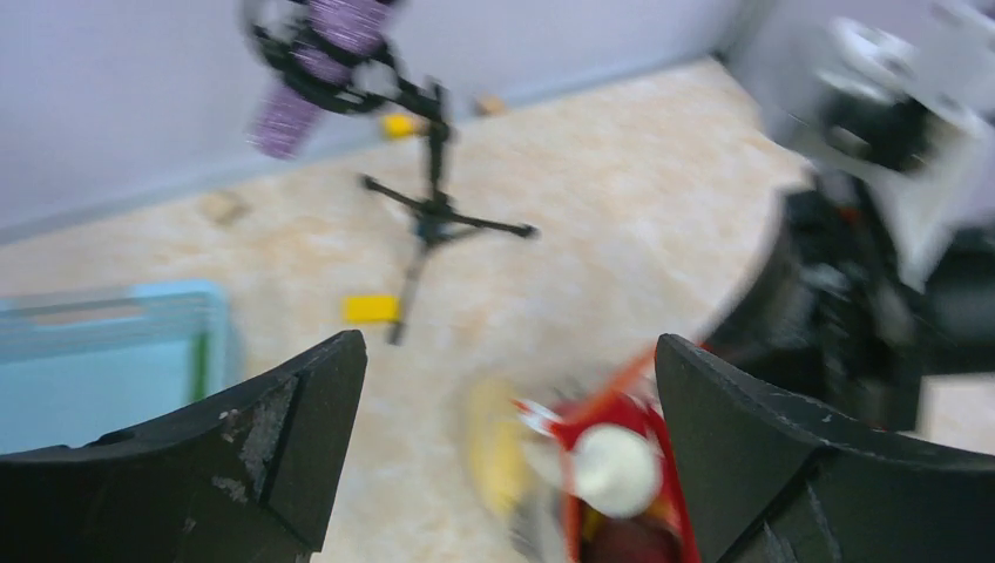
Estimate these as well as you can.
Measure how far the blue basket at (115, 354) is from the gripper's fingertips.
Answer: 44.8 centimetres
